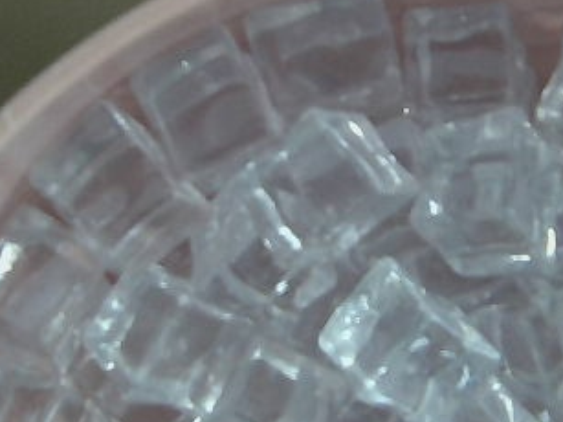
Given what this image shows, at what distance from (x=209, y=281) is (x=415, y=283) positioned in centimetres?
4.1

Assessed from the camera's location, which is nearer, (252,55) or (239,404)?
(252,55)

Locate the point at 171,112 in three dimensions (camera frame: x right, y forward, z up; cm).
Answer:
(-1.9, 14.8, 1.7)

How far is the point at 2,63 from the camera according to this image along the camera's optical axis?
0.20 meters

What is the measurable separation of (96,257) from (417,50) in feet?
0.23

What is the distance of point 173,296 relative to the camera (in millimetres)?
165

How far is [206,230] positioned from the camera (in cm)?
16.0

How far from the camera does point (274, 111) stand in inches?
6.02

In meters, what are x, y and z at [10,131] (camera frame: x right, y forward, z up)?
(-0.040, 0.122, 0.012)

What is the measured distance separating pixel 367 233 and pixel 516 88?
39 millimetres

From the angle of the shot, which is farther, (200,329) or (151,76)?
(200,329)

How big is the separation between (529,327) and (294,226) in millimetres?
55

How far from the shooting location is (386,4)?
148 millimetres

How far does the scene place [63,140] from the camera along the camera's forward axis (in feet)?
0.47

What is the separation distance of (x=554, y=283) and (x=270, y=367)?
0.194 feet

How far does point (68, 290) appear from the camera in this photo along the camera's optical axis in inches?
6.27

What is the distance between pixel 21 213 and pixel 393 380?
8.1 centimetres

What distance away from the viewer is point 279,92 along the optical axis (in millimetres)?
151

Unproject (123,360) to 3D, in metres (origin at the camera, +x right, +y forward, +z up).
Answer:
(-0.031, 0.167, -0.029)

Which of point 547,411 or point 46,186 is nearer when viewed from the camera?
point 46,186

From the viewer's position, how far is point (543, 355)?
181 mm
